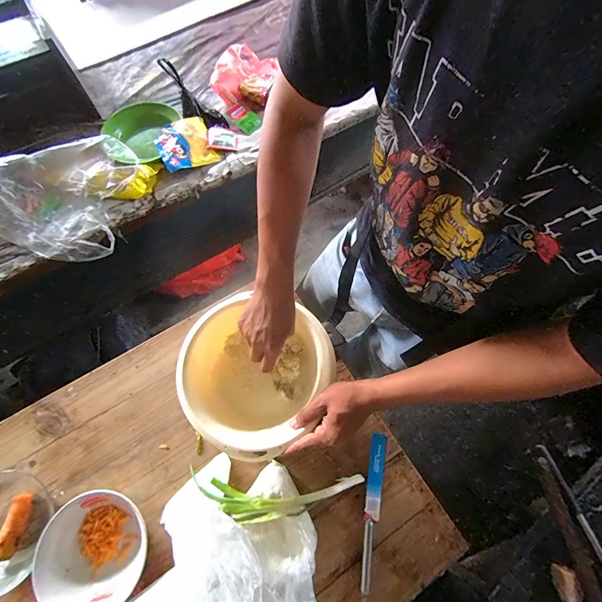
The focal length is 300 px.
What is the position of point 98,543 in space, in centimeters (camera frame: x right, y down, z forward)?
(-31.7, 38.0, 47.6)

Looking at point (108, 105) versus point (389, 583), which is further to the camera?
point (108, 105)

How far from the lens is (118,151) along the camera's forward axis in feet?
2.307

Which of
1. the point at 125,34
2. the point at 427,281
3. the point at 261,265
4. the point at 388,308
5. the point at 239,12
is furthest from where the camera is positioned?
the point at 125,34

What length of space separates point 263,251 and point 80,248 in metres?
0.522

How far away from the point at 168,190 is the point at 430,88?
699 mm

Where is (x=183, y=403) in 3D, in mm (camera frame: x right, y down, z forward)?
(-179, 155, 462)

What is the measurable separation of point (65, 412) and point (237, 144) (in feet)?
2.378

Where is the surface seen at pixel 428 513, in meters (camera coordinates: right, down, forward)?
(0.212, 0.352, 0.504)

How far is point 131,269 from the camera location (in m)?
1.088

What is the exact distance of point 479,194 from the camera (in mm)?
226

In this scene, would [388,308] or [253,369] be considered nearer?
[388,308]

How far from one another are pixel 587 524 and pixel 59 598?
3.519 ft

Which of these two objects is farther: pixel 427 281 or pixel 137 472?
pixel 137 472

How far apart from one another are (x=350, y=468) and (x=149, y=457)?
0.355 m

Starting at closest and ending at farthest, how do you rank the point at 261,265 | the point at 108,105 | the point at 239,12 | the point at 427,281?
the point at 427,281 → the point at 261,265 → the point at 108,105 → the point at 239,12

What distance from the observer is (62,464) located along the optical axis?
1.761ft

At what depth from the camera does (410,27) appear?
20.2 cm

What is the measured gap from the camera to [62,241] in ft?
2.247

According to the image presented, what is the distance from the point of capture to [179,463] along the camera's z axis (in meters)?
0.534

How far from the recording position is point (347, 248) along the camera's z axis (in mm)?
603

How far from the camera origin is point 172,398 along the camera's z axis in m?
0.574

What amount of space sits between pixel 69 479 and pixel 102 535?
116mm
